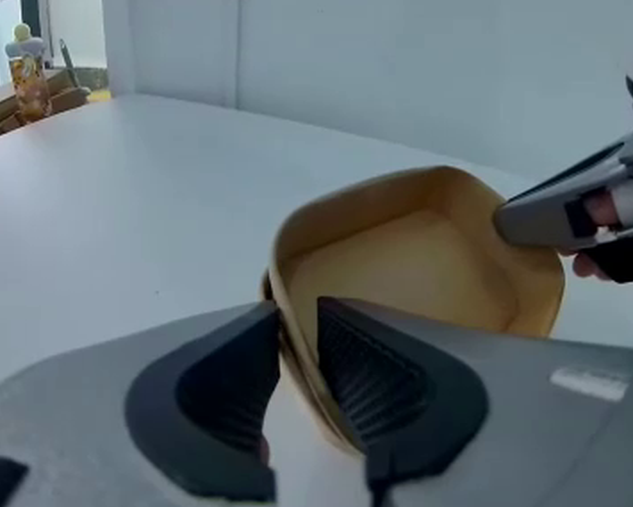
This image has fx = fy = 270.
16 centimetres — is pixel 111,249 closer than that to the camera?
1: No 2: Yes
1
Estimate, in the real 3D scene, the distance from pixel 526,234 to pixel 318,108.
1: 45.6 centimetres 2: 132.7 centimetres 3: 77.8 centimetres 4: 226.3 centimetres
1
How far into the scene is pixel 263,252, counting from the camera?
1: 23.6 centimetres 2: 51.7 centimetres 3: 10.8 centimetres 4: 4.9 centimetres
1
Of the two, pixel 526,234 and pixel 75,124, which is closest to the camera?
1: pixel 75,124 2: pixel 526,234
2
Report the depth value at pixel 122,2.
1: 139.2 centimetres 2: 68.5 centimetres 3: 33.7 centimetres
3
